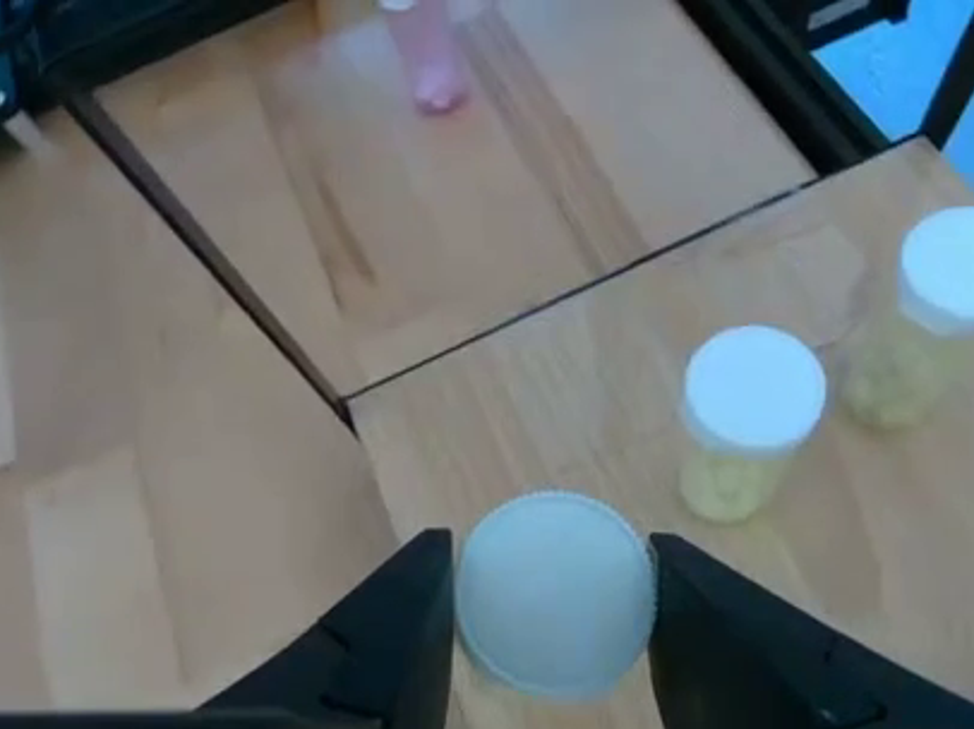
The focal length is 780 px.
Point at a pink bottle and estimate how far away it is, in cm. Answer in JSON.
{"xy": [418, 39], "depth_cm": 33.7}
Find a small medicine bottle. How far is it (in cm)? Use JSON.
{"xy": [972, 255], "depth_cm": 15.3}
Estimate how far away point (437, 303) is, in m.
0.303
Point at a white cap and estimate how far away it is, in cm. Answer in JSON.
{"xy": [557, 574], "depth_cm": 10.1}
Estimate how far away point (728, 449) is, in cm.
15.1
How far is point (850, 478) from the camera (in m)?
0.202
